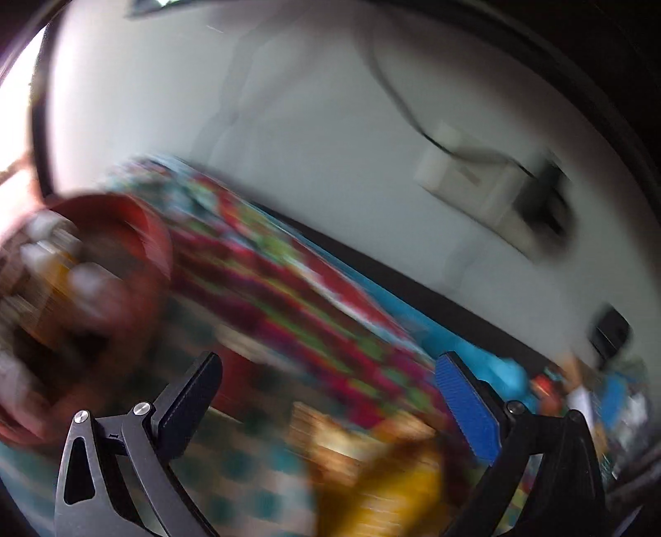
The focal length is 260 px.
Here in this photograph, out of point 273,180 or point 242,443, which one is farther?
point 273,180

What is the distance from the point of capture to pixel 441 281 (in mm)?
340

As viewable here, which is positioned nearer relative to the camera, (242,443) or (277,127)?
(242,443)

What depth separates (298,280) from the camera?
0.802 feet

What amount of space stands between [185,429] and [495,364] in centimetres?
29.2

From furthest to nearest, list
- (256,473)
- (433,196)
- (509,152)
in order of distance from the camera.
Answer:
(433,196)
(509,152)
(256,473)

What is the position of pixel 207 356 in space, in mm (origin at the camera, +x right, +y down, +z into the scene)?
(-51, 36, 93)

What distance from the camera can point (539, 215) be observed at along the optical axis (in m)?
0.235

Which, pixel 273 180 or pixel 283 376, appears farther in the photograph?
pixel 273 180

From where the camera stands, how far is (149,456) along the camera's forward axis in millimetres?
39

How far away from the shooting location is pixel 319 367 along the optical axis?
0.615 feet

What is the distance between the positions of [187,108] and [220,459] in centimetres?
47.5

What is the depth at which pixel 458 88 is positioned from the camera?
0.202 metres

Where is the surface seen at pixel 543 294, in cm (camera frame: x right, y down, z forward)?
(31.9, 3.5, 28.1)

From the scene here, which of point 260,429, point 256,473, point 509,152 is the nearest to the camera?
point 256,473

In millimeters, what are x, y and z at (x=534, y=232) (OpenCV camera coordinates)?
(261, -50, 248)

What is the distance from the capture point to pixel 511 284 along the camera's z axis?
11.75 inches

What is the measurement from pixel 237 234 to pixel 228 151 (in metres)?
0.176

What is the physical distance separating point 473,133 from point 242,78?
31.0 cm

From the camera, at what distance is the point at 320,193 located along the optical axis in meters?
0.337

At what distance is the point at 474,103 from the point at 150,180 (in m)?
0.414

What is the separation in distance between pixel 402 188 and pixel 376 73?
14.6cm

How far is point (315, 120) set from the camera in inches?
11.11
